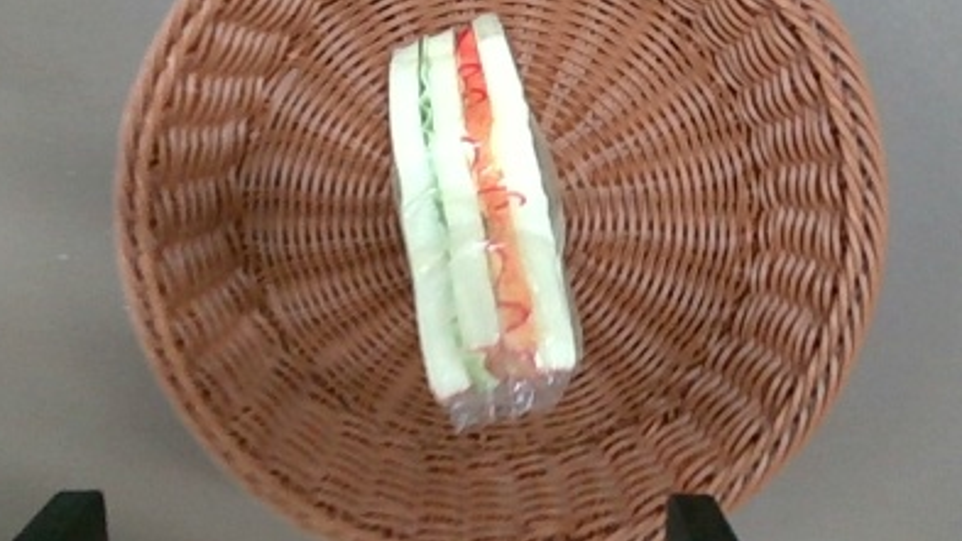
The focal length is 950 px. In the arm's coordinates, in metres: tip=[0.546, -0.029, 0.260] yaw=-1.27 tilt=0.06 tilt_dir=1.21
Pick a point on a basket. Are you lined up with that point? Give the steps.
Basket: at (706, 410)
Going straight down, the gripper lands at: (442, 311)
Gap right in the picture ~ 0.104 m
Gap up in the picture ~ -0.065 m
Picture right, in the arm's axes = (cos(yaw), sin(yaw)) = (cos(-1.27), sin(-1.27)) = (0.296, -0.955)
Picture up, in the arm's axes = (-sin(yaw), cos(yaw)) = (0.955, 0.296)
Move = gap right * picture right + gap up * picture up = 0.104 * (0.296, -0.955) + (-0.065) * (0.955, 0.296) = (-0.031, -0.119) m
Target = tip + move = (0.546, -0.029) + (-0.031, -0.119) = (0.515, -0.148) m
Length of the move = sqrt((-0.031)**2 + (-0.119)**2) = 0.123 m
Lined up (within 0.02 m)? 0.123 >= 0.02, so no
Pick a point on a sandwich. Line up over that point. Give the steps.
Sandwich: at (485, 231)
Going straight down, the gripper lands at: (442, 311)
Gap right in the picture ~ 0.014 m
Gap up in the picture ~ 0.024 m
Picture right, in the arm's axes = (cos(yaw), sin(yaw)) = (cos(-1.27), sin(-1.27)) = (0.296, -0.955)
Picture up, in the arm's axes = (-sin(yaw), cos(yaw)) = (0.955, 0.296)
Move = gap right * picture right + gap up * picture up = 0.014 * (0.296, -0.955) + 0.024 * (0.955, 0.296) = (0.027, -0.006) m
Target = tip + move = (0.546, -0.029) + (0.027, -0.006) = (0.573, -0.035) m
Length of the move = sqrt(0.027**2 + (-0.006)**2) = 0.028 m
Lined up to begin with (within 0.02 m)? 0.028 >= 0.02, so no
